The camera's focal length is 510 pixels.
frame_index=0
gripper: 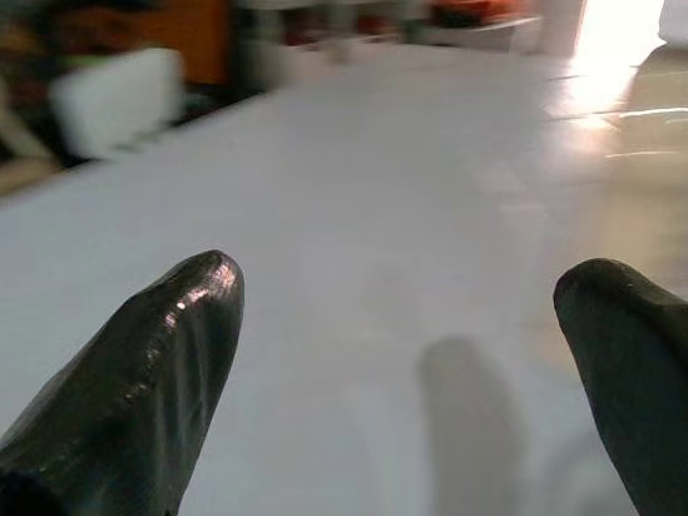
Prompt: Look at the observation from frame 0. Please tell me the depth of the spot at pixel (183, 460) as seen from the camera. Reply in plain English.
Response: 0.075 meters.

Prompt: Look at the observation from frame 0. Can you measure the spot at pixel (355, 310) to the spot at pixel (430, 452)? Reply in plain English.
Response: It's about 0.074 meters.

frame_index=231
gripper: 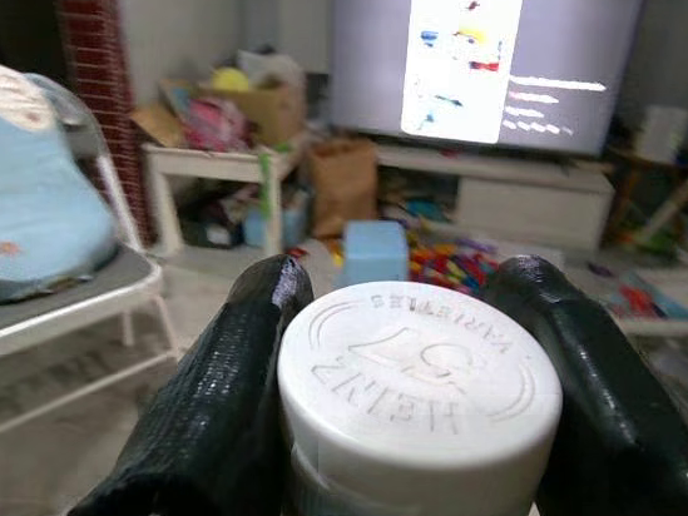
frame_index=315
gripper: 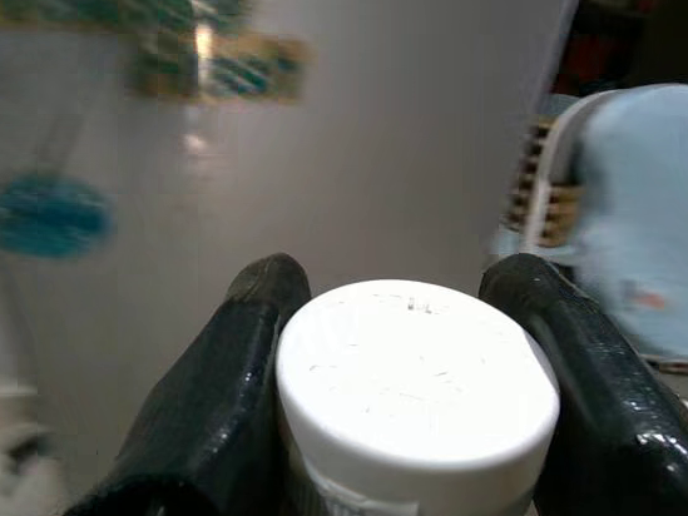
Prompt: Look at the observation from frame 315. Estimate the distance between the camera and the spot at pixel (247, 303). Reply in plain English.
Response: Roughly 0.077 meters.

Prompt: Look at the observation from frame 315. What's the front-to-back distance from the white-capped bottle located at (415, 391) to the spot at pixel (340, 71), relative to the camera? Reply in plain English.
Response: About 0.259 meters further away.

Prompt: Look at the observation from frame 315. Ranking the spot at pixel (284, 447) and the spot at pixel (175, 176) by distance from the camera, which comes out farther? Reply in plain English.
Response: I'd go with the spot at pixel (175, 176).

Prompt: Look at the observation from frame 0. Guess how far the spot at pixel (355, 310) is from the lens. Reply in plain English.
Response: 0.218 meters.

